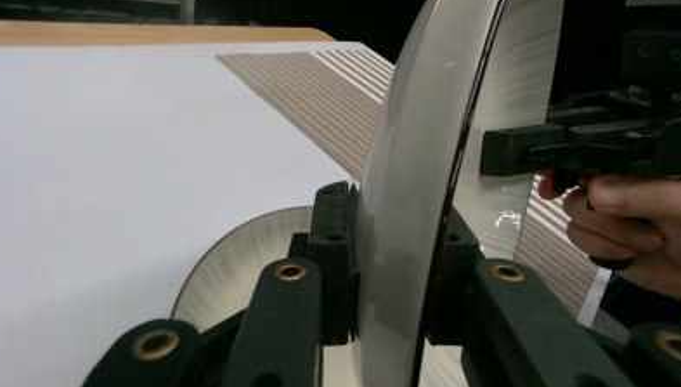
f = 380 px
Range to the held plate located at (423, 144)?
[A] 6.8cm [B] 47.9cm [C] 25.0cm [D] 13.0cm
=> [A]
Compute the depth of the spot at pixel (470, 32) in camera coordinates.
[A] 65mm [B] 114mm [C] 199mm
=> [A]
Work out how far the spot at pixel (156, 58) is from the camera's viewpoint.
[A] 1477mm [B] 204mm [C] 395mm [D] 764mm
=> [C]
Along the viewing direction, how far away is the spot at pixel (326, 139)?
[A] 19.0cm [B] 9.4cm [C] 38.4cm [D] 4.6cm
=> [C]
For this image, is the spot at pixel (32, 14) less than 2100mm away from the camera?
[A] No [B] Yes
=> [B]
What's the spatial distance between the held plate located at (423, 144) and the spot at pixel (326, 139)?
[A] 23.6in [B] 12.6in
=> [B]
